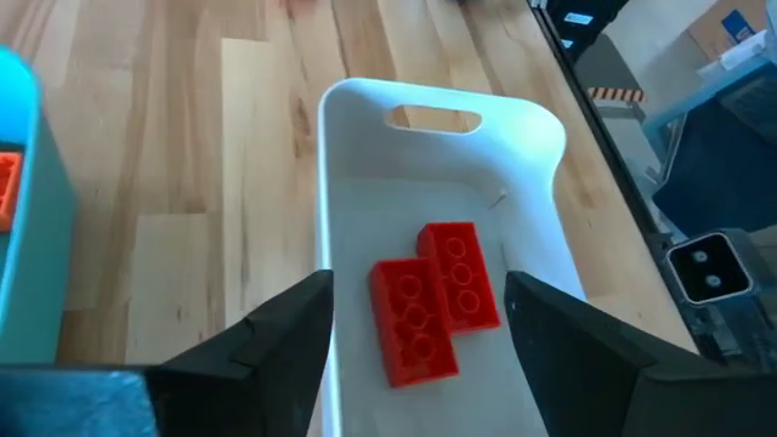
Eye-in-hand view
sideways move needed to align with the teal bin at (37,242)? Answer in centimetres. left by 13.4 centimetres
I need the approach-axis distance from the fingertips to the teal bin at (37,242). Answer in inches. 1.1 inches
